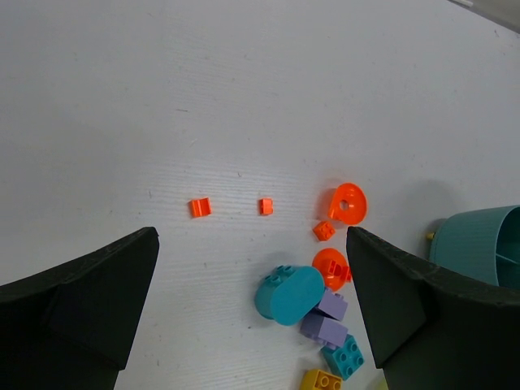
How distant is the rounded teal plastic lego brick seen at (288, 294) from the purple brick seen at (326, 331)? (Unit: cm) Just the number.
5.5
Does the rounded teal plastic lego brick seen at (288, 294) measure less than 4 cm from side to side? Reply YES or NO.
NO.
